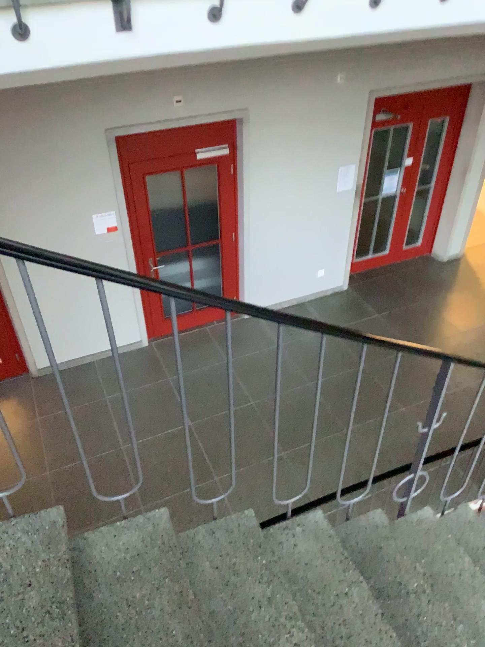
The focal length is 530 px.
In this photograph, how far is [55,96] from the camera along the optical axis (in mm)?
4348

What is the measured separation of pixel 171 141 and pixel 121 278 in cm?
420

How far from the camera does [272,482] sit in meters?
2.19

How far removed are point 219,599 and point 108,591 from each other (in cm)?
33

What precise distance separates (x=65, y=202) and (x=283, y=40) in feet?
11.8

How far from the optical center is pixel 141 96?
4.66m

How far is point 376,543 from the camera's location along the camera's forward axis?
83.4 inches

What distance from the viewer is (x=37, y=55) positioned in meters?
1.50

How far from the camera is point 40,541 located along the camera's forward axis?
56.4 inches

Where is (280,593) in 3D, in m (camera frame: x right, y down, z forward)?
(0.12, 0.87, 1.67)

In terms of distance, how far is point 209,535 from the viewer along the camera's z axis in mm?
1806

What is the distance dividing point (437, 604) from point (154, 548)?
43.1 inches

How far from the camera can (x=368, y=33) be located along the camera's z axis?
1.80 metres

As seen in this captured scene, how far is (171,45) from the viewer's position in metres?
1.62

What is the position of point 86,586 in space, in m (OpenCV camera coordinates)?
(-0.43, 0.75, 1.49)

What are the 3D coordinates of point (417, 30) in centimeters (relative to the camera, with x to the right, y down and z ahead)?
(62, -101, 189)

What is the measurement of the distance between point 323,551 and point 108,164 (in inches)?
156

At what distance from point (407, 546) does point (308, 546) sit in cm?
50
